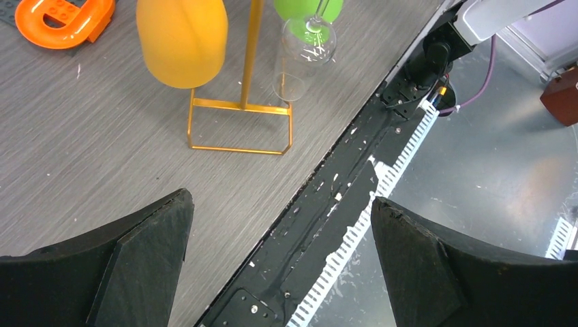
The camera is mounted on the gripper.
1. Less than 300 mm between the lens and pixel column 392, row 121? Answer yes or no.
no
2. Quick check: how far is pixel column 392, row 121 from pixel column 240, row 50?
approx. 307 mm
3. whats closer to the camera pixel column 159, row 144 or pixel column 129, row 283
pixel column 129, row 283
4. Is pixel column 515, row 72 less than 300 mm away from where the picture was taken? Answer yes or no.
no
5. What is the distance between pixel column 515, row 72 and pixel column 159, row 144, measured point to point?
approx. 774 mm
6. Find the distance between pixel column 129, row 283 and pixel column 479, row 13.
approx. 514 mm
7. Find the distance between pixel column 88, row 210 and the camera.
approx. 403 mm
